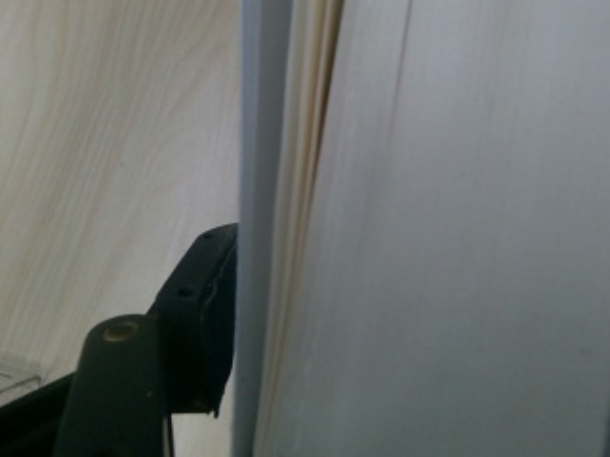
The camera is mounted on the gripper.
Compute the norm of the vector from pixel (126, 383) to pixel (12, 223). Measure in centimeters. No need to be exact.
28
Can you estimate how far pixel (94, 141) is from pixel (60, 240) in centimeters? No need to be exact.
7
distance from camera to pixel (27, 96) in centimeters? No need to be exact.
29
